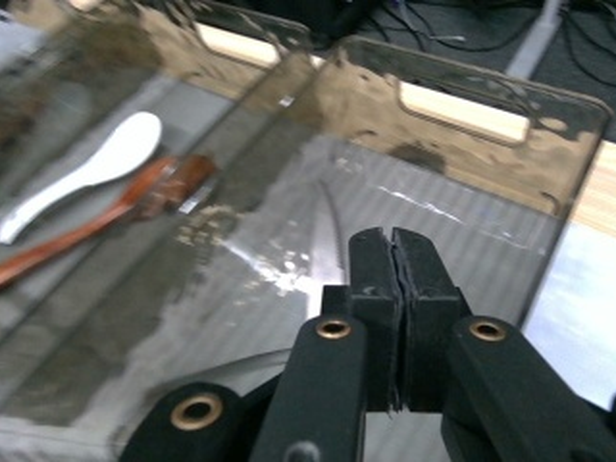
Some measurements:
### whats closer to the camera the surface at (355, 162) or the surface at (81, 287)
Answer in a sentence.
The nearer one is the surface at (81, 287).

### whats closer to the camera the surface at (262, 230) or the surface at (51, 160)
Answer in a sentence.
The nearer one is the surface at (262, 230).

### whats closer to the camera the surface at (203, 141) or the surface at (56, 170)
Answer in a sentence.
The nearer one is the surface at (203, 141).

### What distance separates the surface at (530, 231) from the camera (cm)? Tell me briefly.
23.9 cm.

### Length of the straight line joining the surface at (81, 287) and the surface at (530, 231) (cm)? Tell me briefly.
Around 24.0 cm, point to point.

